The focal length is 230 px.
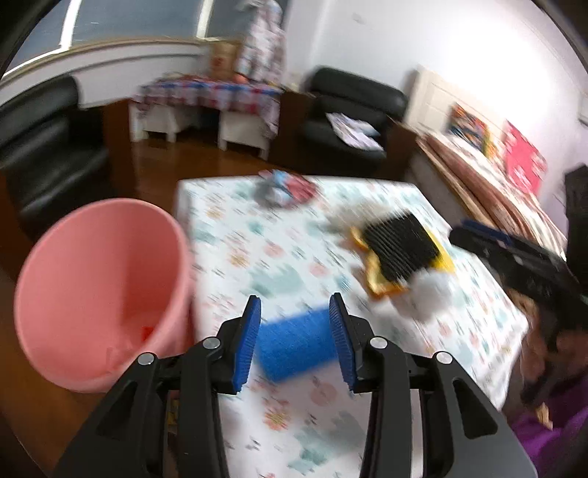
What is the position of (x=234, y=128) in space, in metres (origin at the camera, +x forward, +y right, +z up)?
(1.453, -0.436, 0.825)

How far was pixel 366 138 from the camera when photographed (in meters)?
1.253

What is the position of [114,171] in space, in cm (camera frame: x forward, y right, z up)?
(80.2, -88.1, 34.4)

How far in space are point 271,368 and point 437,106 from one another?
82.19 inches

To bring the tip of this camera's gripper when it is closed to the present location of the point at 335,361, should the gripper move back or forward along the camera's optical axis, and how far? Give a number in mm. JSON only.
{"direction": "forward", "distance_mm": 52}

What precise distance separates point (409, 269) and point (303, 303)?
13.6cm

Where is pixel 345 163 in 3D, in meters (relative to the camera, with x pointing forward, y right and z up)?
(1.320, 0.315, 0.492)

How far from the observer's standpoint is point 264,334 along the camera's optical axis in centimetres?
18.2

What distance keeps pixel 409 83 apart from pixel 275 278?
2.090 metres

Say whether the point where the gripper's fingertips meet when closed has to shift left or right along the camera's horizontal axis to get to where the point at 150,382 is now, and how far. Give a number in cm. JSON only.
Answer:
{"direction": "left", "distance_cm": 4.9}

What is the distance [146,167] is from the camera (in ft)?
4.089

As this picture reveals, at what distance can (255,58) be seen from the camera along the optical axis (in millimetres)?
1246

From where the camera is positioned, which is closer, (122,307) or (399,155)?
(122,307)

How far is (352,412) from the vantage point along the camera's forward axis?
0.147 m

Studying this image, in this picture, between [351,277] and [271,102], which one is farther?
[271,102]

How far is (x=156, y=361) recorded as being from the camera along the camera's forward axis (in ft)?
0.211

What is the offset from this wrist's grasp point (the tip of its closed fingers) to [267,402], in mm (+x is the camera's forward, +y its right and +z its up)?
(14, -21, -90)

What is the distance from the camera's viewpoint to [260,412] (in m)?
0.137

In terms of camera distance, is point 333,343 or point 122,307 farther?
point 122,307

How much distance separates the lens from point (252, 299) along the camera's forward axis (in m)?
0.117

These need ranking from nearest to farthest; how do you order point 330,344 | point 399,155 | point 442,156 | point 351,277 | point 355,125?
point 330,344, point 351,277, point 442,156, point 399,155, point 355,125

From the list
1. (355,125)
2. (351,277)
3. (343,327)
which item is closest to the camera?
(343,327)

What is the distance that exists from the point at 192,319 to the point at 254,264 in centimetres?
9.3

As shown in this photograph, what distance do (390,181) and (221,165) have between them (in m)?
1.116

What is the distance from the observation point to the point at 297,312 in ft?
0.706

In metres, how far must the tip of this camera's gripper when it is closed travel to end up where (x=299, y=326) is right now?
0.074

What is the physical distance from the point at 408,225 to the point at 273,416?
0.275m
